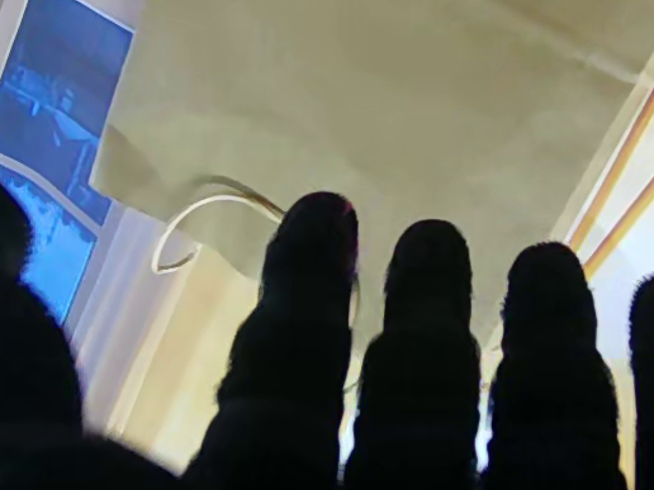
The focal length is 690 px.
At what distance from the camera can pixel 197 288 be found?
2.645 feet

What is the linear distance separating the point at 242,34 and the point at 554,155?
139mm

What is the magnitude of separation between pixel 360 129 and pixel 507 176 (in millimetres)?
61

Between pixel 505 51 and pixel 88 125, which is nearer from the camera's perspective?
pixel 505 51

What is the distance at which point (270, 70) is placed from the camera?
288 millimetres

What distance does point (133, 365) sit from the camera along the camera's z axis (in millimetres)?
844

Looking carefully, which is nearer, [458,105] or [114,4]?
[458,105]

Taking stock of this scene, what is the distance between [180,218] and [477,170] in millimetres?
142

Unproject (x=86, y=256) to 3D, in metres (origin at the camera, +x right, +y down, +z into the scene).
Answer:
(-0.294, 0.013, 0.875)

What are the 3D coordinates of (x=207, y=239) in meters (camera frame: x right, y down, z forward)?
(-0.053, -0.003, 0.318)

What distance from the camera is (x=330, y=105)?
0.907ft

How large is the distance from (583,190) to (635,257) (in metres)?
0.42

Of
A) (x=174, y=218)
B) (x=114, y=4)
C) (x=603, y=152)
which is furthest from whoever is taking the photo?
(x=114, y=4)

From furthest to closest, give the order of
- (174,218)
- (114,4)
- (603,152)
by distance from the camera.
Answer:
(114,4)
(174,218)
(603,152)

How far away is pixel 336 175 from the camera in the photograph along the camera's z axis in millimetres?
279

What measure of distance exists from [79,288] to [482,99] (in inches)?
28.41

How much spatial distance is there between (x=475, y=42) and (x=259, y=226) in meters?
0.12

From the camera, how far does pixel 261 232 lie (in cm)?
30.2

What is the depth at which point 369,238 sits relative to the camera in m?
0.28

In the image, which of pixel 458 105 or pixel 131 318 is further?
pixel 131 318

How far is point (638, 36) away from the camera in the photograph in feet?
0.74

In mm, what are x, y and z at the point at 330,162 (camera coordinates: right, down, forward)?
(2, -34, 280)

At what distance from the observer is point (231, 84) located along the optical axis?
0.30m
